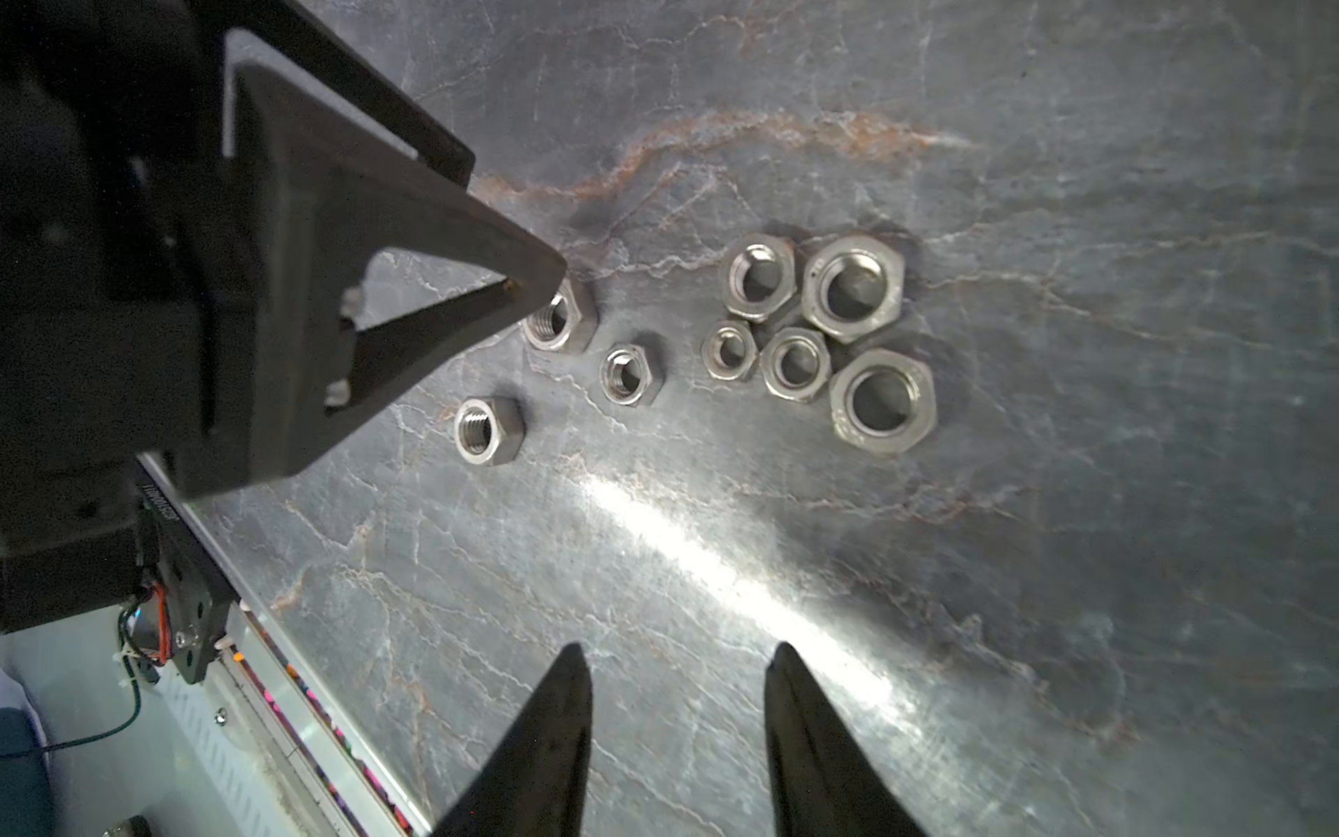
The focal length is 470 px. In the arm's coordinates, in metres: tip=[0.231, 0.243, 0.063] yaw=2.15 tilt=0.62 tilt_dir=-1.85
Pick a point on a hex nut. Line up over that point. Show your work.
Hex nut: at (490, 428)
Where the gripper would land: (746, 589)
Offset right in the image ≈ -0.102 m
Offset up in the image ≈ 0.043 m
Image right, in the arm's axes = (cos(yaw), sin(yaw)) = (cos(2.15), sin(2.15)) = (-0.547, 0.837)
Image up, in the arm's axes = (-sin(yaw), cos(yaw)) = (-0.837, -0.547)
Move = offset right × image right + offset up × image up = -0.102 × (-0.547, 0.837) + 0.043 × (-0.837, -0.547) = (0.020, -0.109) m
Goal = tip + move = (0.231, 0.243) + (0.020, -0.109) = (0.251, 0.134) m
Distance to move = √(0.020² + (-0.109)²) = 0.111 m
Lined up before the move (within 0.02 m)? 0.111 ≥ 0.02, so no
